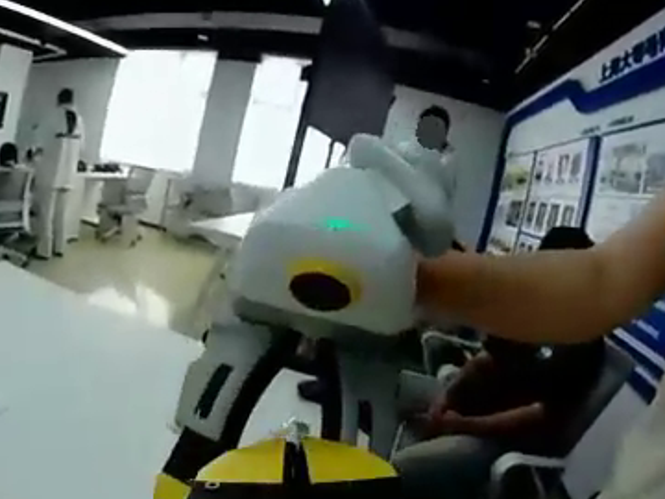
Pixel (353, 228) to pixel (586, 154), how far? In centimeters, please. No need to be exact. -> I'd say 276 cm.
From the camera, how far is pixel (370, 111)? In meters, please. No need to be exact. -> 1.06 m.
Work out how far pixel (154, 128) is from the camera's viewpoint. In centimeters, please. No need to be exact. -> 498 cm, roughly.
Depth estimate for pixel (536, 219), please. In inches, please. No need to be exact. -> Close to 117 in.
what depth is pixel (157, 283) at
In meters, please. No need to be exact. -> Looks like 3.29 m.
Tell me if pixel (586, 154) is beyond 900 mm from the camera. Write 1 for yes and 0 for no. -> 1
